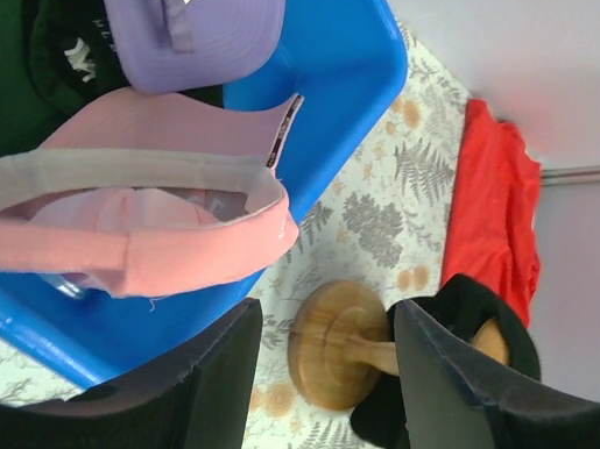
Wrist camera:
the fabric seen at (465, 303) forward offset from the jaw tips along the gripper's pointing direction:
132 millimeters
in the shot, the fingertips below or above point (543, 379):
above
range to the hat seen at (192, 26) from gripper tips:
291 millimeters
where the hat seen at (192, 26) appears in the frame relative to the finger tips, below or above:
above
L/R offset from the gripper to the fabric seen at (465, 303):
114 millimeters right
